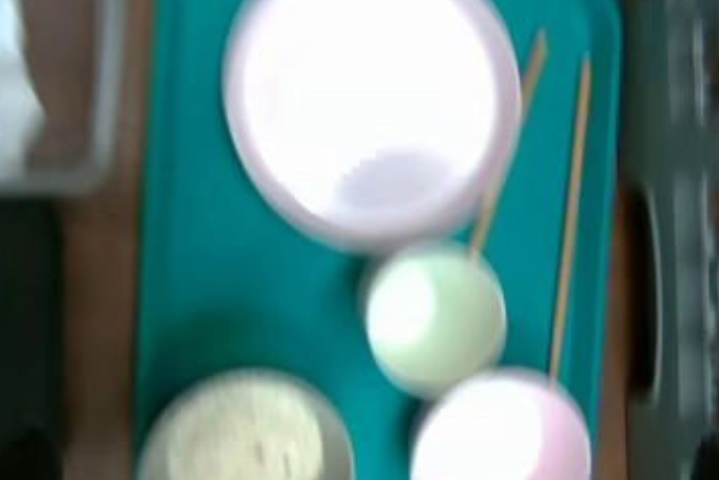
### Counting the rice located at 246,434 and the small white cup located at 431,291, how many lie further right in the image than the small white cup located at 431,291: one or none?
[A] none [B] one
A

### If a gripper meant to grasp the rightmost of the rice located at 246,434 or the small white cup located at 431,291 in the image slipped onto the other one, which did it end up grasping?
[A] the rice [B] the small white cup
A

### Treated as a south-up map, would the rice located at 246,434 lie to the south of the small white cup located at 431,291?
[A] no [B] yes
A

